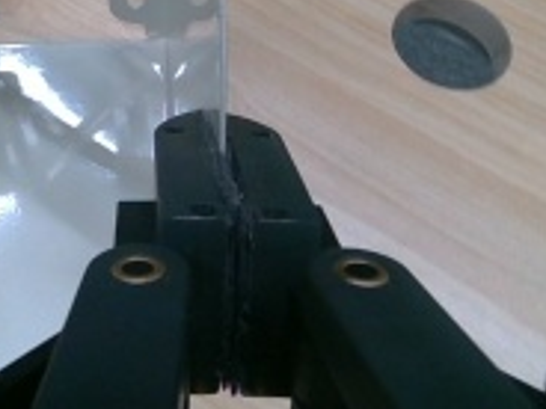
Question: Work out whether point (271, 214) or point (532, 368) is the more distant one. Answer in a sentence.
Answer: My answer is point (532, 368).

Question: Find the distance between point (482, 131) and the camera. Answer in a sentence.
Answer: It's about 10.7 inches away.

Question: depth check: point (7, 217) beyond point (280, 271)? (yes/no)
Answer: Yes

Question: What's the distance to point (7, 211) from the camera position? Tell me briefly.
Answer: 9.1 inches or so.

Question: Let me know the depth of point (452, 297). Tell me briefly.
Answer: Roughly 9.6 inches.

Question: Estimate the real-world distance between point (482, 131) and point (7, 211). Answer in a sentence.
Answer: It's about 7.4 inches.

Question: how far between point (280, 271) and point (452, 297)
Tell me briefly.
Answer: Estimated: 6.8 inches.

